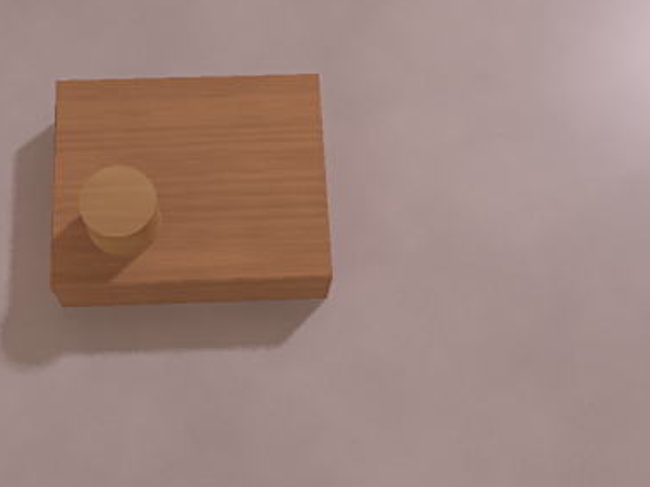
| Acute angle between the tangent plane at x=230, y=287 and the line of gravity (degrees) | 2 deg |
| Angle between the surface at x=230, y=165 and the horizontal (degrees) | 0 deg |
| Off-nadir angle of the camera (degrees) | 21 deg |
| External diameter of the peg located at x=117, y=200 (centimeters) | 2 centimeters |
